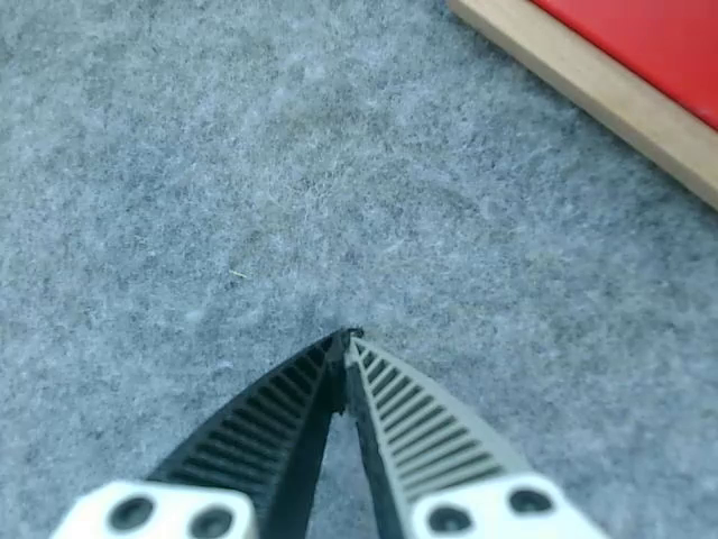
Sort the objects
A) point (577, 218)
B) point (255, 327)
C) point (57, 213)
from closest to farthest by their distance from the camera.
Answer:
1. point (577, 218)
2. point (255, 327)
3. point (57, 213)

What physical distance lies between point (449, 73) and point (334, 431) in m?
0.101

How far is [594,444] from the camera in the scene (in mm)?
120

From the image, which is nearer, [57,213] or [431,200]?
[431,200]

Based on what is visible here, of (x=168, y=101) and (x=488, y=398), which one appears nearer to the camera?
(x=488, y=398)

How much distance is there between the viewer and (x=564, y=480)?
121mm

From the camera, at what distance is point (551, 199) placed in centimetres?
12.7

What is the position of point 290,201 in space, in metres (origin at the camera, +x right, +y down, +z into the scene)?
(-0.019, -0.020, 0.145)

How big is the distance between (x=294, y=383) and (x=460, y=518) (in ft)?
0.165

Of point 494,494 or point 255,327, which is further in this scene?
point 255,327

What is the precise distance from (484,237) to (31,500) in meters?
0.161

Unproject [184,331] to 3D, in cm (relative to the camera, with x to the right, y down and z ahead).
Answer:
(-5.1, 1.8, 15.1)

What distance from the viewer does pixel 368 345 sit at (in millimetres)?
121

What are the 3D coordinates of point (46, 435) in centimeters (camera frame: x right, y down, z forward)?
(-9.8, 5.2, 16.0)

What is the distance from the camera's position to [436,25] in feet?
0.453

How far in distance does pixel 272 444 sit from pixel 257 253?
6.7 cm

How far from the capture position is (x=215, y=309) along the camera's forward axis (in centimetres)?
14.9

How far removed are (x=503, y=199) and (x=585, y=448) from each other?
6.3cm

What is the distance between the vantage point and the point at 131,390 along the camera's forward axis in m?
0.154

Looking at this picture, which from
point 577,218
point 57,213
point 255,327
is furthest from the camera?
point 57,213

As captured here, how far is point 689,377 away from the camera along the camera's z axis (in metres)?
0.116

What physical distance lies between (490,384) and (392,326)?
0.095 feet

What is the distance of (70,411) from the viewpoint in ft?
0.521
